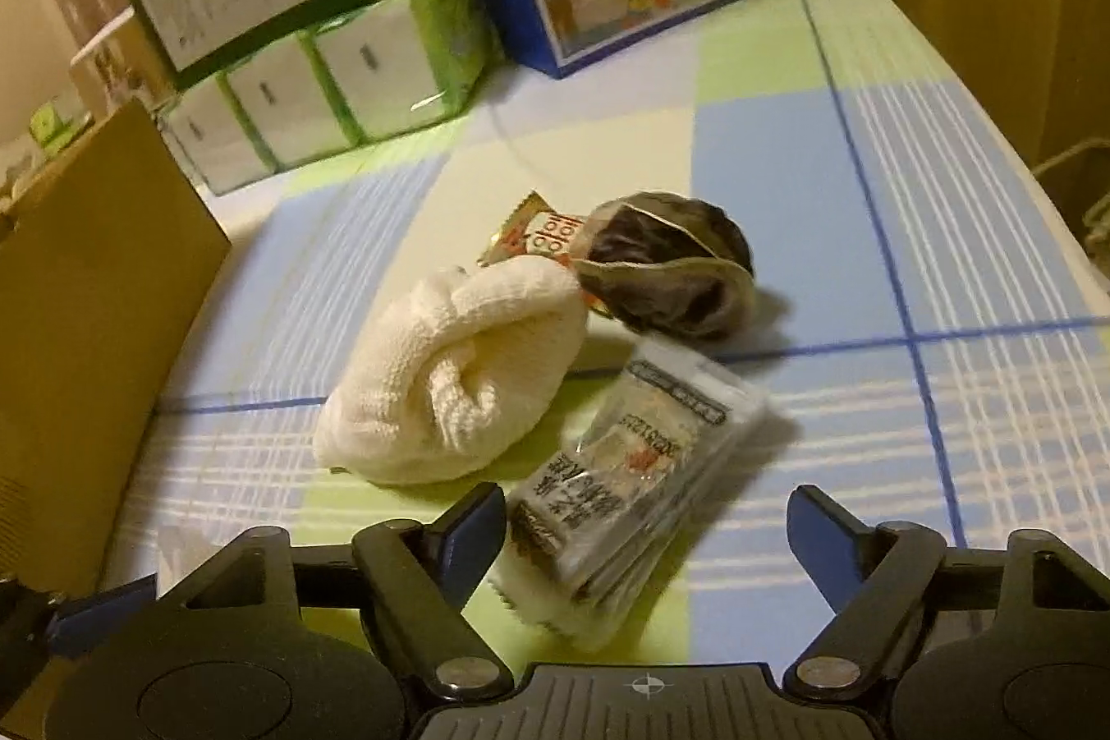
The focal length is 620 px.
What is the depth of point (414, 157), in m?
0.349
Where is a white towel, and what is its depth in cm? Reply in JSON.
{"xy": [464, 360], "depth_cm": 17.0}
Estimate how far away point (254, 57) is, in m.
0.320
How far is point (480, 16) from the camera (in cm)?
37.7
